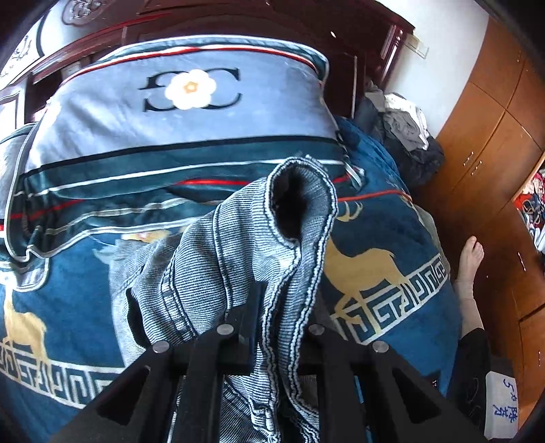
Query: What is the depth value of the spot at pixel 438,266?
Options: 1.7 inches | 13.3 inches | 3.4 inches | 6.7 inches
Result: 13.3 inches
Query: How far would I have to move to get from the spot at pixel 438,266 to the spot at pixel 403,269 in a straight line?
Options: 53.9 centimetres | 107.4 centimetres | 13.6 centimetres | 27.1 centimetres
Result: 13.6 centimetres
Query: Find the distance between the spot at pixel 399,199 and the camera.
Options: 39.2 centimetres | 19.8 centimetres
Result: 39.2 centimetres
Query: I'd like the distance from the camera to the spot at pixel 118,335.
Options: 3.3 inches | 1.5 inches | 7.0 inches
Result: 7.0 inches
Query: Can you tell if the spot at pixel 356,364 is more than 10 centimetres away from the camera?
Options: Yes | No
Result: No
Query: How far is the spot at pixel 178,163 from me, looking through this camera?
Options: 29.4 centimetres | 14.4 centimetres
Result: 29.4 centimetres
